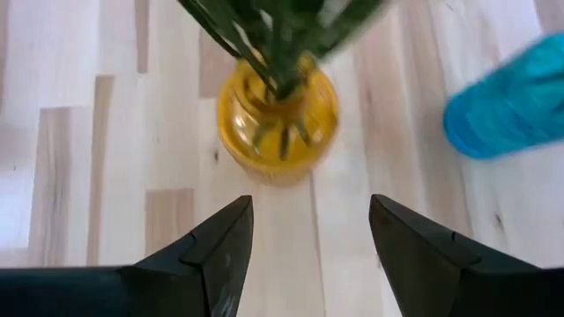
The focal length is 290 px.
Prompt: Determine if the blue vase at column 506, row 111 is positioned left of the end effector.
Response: No.

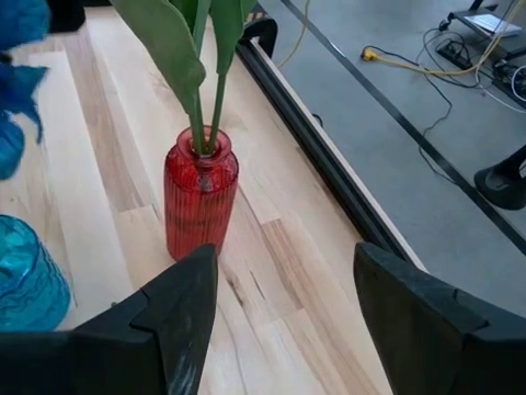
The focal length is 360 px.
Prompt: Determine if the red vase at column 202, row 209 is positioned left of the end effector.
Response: Yes.

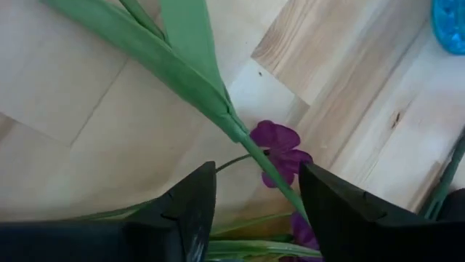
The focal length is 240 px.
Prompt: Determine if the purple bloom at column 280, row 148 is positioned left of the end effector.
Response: No.

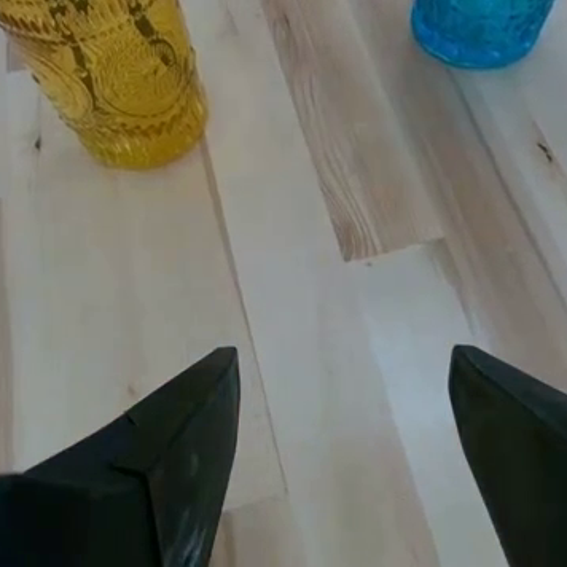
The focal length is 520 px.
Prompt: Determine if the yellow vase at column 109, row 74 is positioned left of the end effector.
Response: Yes.

